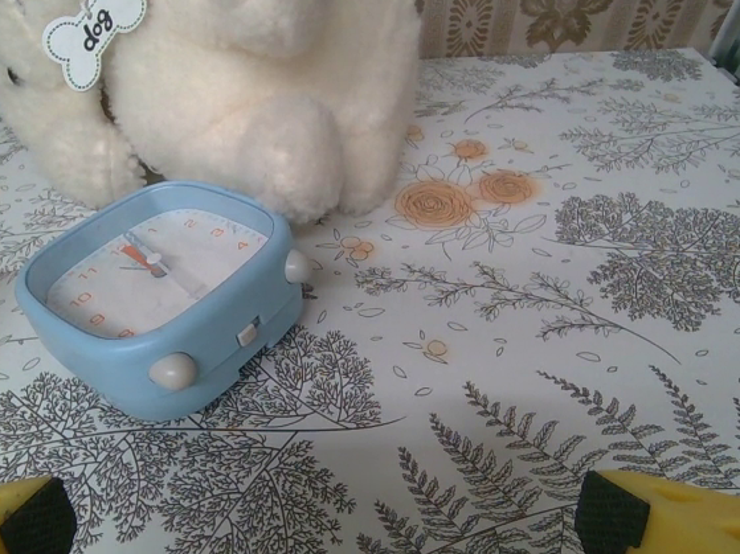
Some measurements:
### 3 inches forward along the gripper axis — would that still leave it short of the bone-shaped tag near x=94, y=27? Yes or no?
yes

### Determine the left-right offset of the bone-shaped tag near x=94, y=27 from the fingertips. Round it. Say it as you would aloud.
left by four inches

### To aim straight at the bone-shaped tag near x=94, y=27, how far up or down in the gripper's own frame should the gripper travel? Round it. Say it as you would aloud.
up by three inches

